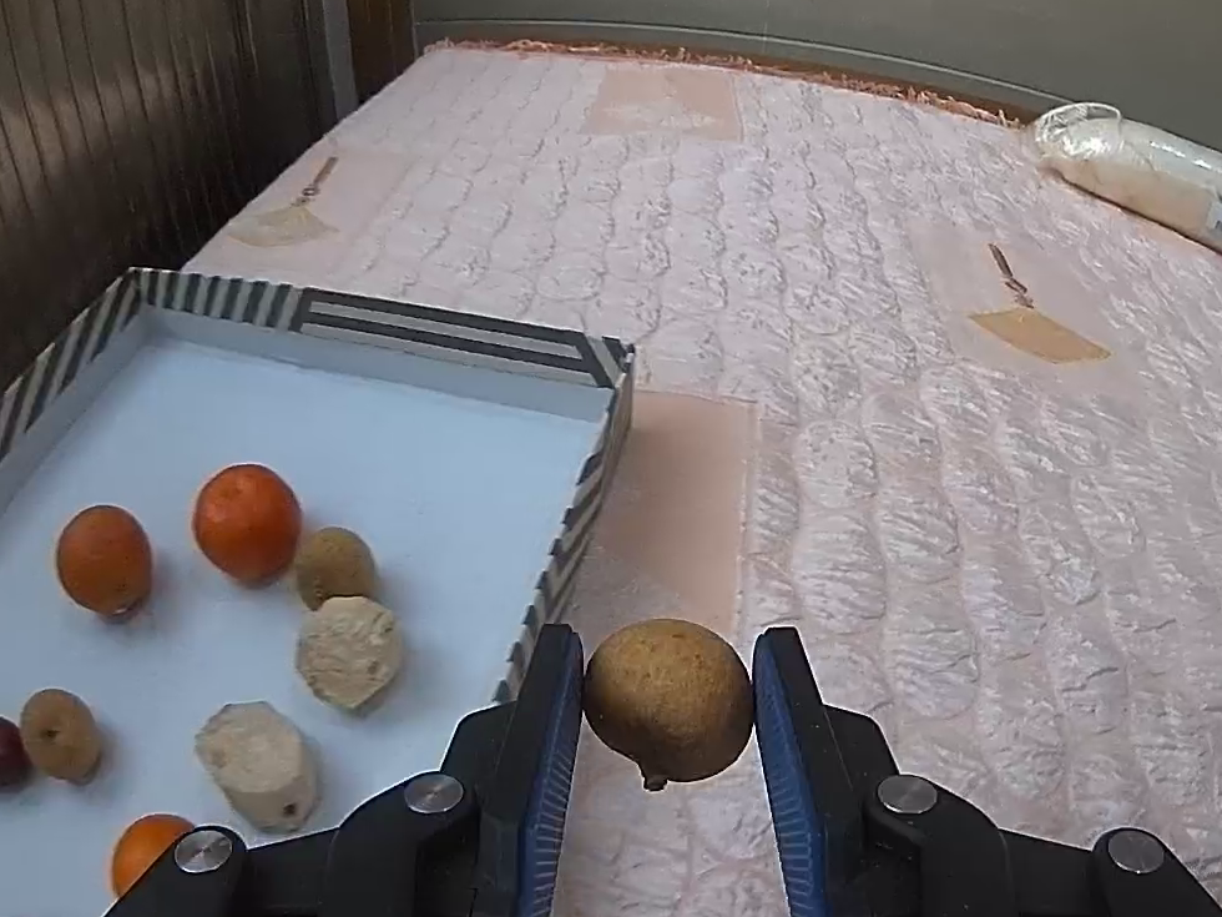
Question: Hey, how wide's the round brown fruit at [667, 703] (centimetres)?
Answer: 2.8 centimetres wide.

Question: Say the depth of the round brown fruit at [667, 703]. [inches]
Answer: Approximately 4.3 inches.

